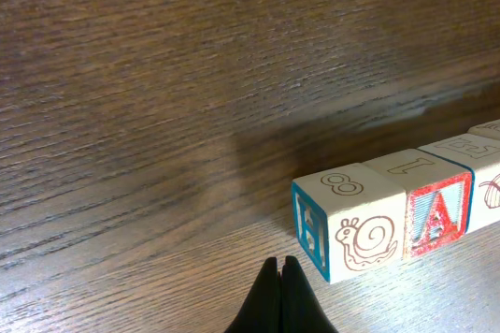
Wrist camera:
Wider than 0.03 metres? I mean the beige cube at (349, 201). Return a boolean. True
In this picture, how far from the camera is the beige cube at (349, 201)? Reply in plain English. The beige cube at (349, 201) is at a depth of 3.9 inches.
